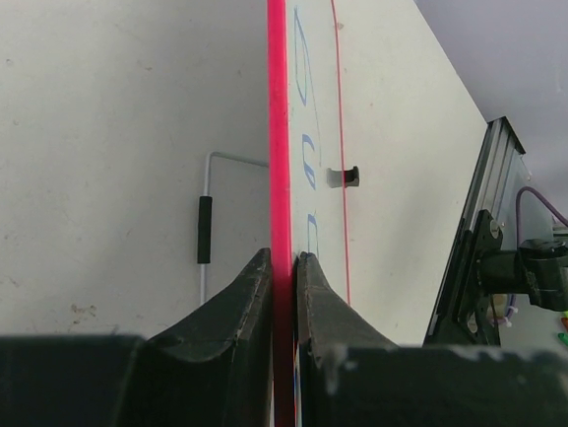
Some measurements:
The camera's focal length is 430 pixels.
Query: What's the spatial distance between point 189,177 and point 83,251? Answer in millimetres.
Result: approx. 97 millimetres
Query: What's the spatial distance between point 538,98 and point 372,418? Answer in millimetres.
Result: approx. 817 millimetres
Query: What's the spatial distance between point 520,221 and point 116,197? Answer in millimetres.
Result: approx. 700 millimetres
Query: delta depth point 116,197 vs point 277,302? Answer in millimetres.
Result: approx. 188 millimetres
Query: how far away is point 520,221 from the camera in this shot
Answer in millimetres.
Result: approx. 746 millimetres
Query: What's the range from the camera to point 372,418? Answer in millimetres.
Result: approx. 30 millimetres
